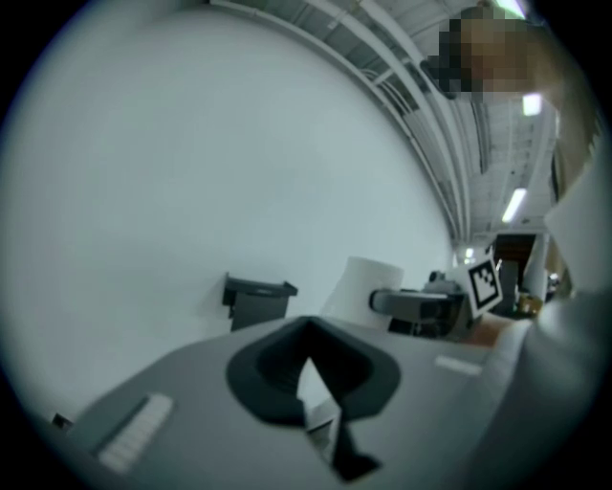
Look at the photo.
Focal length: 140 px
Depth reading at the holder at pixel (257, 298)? 31.3 centimetres.
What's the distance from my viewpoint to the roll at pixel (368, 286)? 14.4 centimetres.
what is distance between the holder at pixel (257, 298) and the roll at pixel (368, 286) 25.9 centimetres.
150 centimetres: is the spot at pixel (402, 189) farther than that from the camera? No.
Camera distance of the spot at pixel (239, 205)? 37.3 centimetres.
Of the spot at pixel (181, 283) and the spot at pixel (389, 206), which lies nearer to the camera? The spot at pixel (181, 283).
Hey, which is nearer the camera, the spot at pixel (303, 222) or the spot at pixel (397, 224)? The spot at pixel (303, 222).
